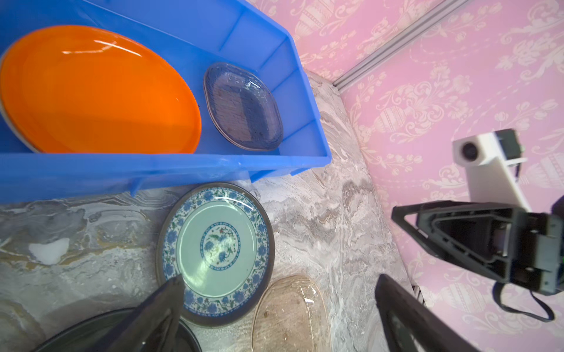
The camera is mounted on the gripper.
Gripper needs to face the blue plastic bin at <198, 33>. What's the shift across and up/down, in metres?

0.124 m to the left / 0.130 m up

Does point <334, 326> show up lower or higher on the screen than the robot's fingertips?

lower

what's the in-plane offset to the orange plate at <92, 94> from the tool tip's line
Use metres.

0.181 m to the left / 0.065 m up

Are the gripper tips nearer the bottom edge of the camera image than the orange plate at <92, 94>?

yes

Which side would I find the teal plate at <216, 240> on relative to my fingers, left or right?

left

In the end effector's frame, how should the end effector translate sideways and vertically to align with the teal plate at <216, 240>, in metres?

0.079 m to the left / 0.093 m down

